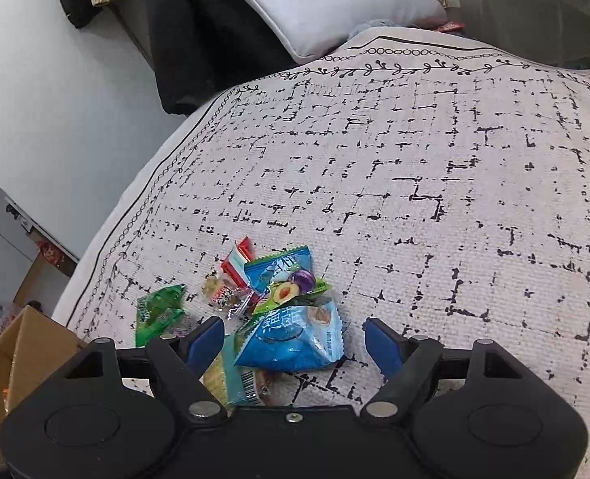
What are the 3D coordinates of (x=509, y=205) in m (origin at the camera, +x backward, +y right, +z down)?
(-0.154, 0.135, -0.022)

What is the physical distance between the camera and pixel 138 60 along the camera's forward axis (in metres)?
1.14

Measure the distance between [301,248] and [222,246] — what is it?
0.08 meters

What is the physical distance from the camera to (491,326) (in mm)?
123

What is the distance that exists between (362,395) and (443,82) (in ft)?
0.96

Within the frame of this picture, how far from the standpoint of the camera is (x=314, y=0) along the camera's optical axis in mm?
365

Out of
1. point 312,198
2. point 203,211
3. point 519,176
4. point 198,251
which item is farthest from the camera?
point 203,211

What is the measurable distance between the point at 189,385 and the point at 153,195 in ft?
1.22

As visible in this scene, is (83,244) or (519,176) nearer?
(519,176)

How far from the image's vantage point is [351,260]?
0.19 metres

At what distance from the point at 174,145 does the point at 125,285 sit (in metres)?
0.26

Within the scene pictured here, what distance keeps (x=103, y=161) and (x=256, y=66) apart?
1059 mm

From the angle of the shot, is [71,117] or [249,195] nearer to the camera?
[249,195]

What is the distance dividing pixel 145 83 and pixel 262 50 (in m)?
1.15

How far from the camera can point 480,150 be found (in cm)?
18.9

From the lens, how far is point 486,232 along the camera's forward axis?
0.15m

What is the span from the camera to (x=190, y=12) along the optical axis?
374 mm

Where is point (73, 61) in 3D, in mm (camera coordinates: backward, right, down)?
(-881, -965, -793)

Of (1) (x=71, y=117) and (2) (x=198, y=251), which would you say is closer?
(2) (x=198, y=251)

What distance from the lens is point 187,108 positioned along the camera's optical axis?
55.0 centimetres

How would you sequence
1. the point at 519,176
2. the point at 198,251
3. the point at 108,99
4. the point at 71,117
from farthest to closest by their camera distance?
the point at 108,99, the point at 71,117, the point at 198,251, the point at 519,176

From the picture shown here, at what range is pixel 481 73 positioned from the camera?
0.24 meters

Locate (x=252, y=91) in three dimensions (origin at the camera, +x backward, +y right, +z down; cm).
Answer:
(-43.8, -6.7, -23.7)
